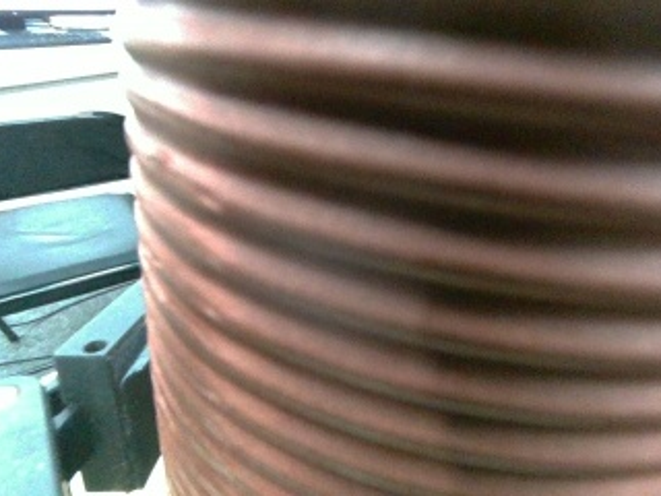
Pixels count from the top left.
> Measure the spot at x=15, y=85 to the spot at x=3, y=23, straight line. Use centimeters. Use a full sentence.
The spot at x=15, y=85 and the spot at x=3, y=23 are 34.7 centimeters apart.
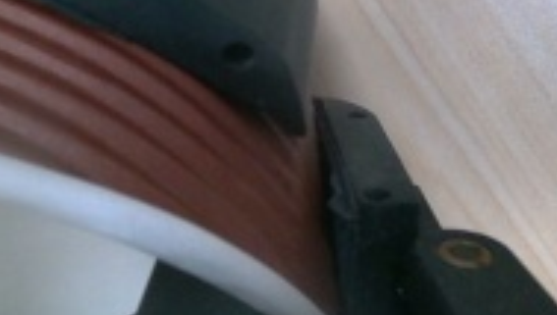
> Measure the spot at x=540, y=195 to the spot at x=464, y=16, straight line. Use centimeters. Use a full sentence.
The spot at x=540, y=195 and the spot at x=464, y=16 are 4.7 centimeters apart.
